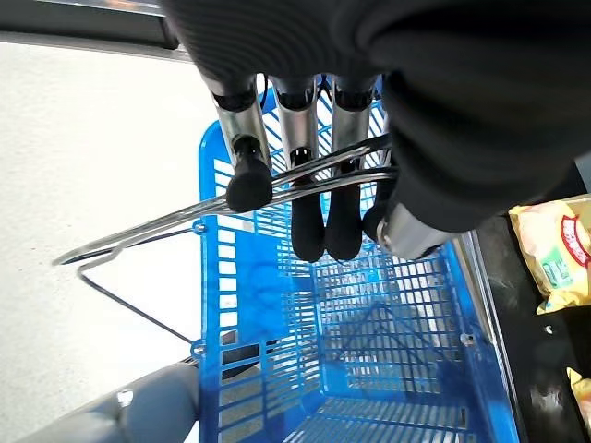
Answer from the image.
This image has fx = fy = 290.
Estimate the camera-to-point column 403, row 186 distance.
about 77 mm
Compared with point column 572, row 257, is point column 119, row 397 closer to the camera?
yes
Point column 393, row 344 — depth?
about 401 mm
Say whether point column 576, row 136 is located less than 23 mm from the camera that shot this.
no
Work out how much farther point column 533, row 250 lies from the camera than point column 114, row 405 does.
about 260 mm
